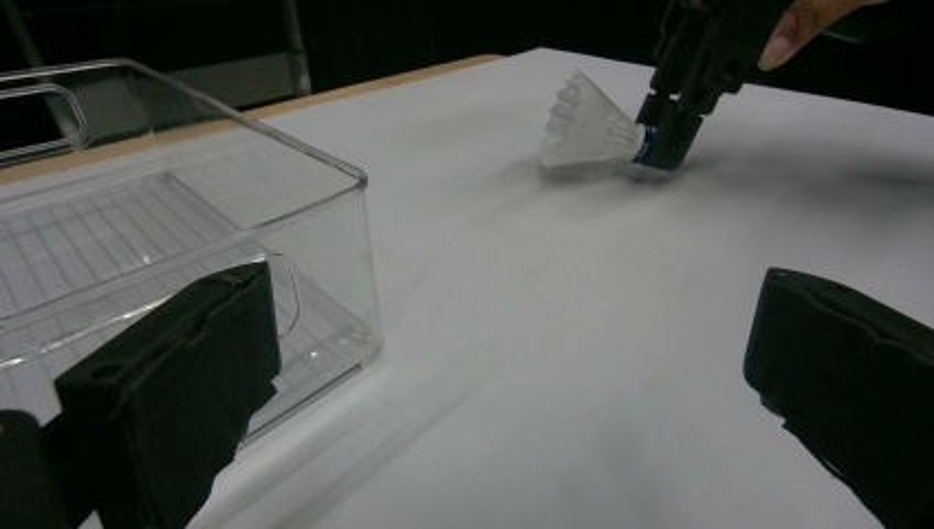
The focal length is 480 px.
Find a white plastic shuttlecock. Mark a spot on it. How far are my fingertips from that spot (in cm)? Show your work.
Where the fingertips would meet: at (507, 296), depth ≈ 11.4 cm
White plastic shuttlecock: at (591, 133), depth ≈ 31.2 cm
Ahead = object depth - fingertip depth = 31.2 - 11.4 = 19.8 cm
Right of the fingertips ≈ 7.2 cm
Down from the fingertips ≈ -9.3 cm
Straight-line distance = √(ahead² + right² + down²) = √(19.8² + 7.2² + (-9.3)²) = 23.0 cm
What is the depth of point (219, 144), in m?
0.238
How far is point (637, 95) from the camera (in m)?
0.521
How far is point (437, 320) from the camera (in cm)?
21.8
